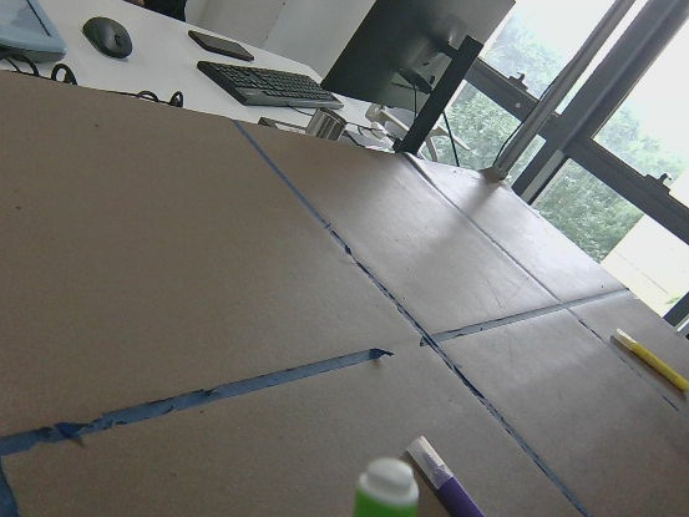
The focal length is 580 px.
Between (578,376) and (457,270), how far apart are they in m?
0.197

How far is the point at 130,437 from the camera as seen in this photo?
12.33 inches

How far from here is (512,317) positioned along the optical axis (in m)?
0.746

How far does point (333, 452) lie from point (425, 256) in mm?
408

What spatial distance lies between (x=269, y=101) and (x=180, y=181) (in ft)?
2.339

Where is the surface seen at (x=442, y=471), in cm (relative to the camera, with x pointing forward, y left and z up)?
(40.9, -6.9, -15.0)

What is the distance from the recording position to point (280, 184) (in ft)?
2.250

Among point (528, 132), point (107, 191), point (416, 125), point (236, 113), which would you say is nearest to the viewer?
point (107, 191)

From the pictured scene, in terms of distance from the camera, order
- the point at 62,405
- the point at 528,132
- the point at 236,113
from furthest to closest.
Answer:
the point at 528,132 > the point at 236,113 > the point at 62,405

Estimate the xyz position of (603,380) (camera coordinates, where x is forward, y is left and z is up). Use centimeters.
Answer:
(73.6, -32.9, -15.5)

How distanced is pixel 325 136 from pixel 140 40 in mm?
451

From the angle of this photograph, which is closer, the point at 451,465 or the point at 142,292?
the point at 142,292

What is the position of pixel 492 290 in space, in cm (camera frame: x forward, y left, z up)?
(78.5, -20.1, -4.4)

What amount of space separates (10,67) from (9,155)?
1.333ft

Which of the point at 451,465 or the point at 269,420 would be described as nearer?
the point at 269,420

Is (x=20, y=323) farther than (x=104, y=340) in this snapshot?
No

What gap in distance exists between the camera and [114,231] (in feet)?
1.472

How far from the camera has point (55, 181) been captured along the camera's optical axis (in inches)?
18.03

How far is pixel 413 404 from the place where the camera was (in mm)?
476

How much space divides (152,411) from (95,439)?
0.125 ft

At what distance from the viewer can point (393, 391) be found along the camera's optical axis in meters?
0.475

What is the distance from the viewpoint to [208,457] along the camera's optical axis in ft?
1.082

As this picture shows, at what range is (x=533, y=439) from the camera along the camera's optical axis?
20.98 inches
